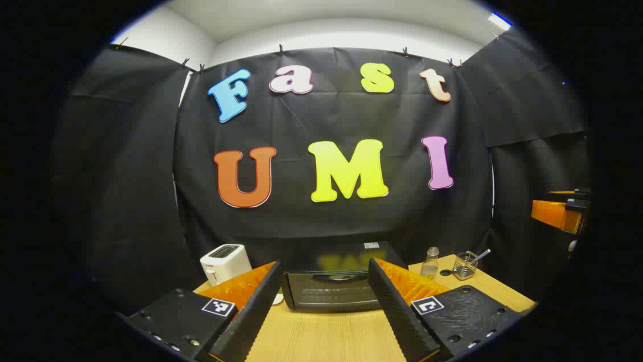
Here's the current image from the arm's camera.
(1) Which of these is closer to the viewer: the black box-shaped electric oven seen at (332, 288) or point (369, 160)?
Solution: the black box-shaped electric oven seen at (332, 288)
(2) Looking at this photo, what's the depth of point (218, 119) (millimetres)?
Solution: 754 mm
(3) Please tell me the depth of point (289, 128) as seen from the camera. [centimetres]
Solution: 78.0 cm
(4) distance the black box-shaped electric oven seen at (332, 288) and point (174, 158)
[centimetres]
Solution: 88.5 cm
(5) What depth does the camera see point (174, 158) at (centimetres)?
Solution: 64.7 cm
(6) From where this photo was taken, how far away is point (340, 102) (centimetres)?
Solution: 79.1 cm
